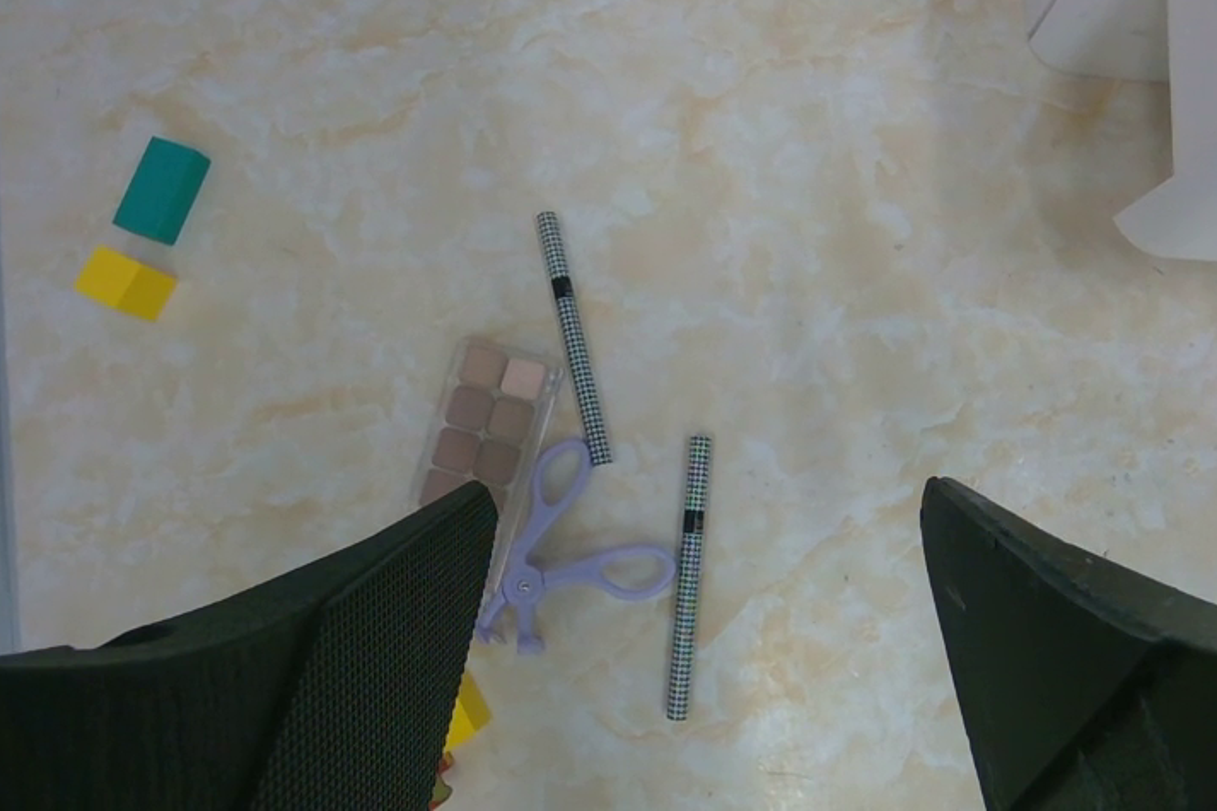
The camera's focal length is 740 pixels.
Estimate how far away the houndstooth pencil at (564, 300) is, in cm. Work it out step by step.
Physical size ≈ 13.0 cm
Endpoints: (544, 211), (602, 463)
Size in pixels = √((602 - 544)² + (463 - 211)²) = 259 px
Depth = focal length · physical size / size in pixels = 740 · 13.0 / 259 = 37.1 cm
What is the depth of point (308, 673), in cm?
8.0
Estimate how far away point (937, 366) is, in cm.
36.0
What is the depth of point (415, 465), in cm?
35.7
